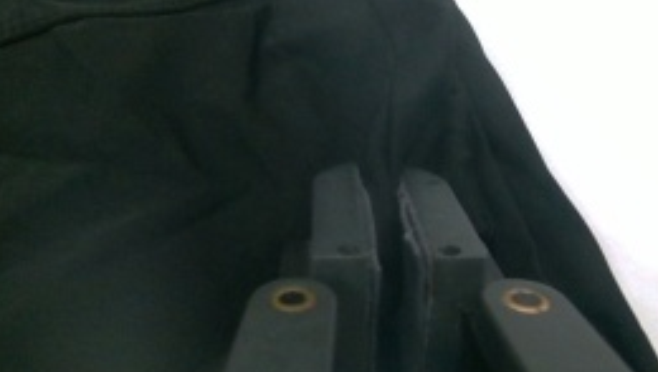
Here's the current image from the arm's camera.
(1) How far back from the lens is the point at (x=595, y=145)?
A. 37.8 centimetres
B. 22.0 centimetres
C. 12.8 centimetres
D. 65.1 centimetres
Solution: C
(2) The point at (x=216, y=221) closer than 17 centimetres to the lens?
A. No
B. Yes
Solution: B
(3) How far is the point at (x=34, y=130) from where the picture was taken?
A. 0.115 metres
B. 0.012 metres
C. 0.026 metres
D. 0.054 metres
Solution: A
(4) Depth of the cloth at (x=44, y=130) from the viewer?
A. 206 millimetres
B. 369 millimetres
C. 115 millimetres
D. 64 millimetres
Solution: C
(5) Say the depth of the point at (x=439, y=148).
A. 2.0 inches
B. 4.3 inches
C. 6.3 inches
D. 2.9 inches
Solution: B
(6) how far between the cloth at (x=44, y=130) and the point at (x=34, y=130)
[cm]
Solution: 0.2 centimetres
